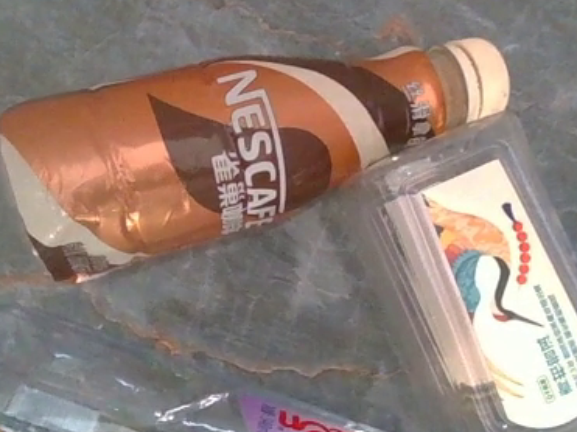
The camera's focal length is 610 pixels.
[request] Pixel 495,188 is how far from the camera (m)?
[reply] Roughly 0.176 m.
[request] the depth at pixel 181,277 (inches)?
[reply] That's 9.0 in.
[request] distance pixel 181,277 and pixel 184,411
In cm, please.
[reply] Straight line: 4.9 cm.
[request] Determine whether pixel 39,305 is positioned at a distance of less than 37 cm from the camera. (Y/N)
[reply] Y.
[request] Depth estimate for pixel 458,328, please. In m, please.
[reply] Estimated at 0.174 m.
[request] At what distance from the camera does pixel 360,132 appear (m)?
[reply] Estimated at 0.190 m.
